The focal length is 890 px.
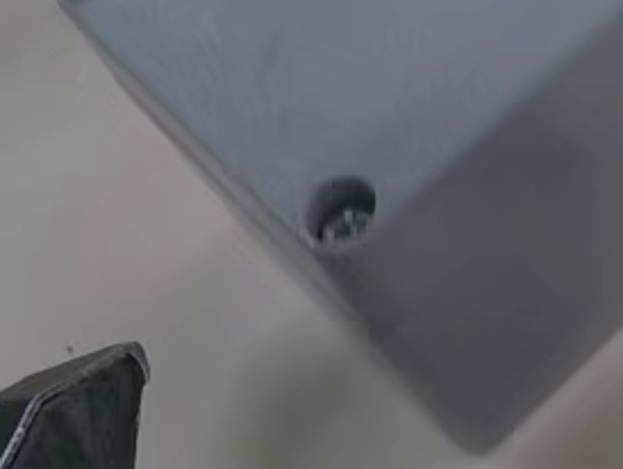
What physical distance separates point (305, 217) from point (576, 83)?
0.102ft

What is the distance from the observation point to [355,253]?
0.09 meters

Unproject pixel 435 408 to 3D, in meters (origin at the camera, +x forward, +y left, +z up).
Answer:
(0.118, -0.017, -0.023)

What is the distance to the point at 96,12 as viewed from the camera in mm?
119

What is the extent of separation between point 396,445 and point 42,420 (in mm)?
69

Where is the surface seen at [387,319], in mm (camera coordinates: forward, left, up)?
(96, -8, -9)

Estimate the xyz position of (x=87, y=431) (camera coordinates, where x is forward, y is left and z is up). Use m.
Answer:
(0.088, 0.022, -0.019)

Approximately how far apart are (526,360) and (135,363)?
5.0 centimetres

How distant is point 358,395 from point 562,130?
2.46 inches

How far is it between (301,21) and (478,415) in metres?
0.06

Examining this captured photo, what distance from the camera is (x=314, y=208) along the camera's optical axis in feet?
0.29

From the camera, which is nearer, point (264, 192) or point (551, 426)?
point (264, 192)

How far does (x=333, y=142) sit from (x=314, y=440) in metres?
0.06

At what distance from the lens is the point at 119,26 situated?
115 millimetres

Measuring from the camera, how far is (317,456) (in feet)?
0.45

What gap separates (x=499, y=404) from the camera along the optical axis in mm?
119

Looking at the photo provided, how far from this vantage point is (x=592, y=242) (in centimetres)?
11.0

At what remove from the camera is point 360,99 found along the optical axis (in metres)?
0.10

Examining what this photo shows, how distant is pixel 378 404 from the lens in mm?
139
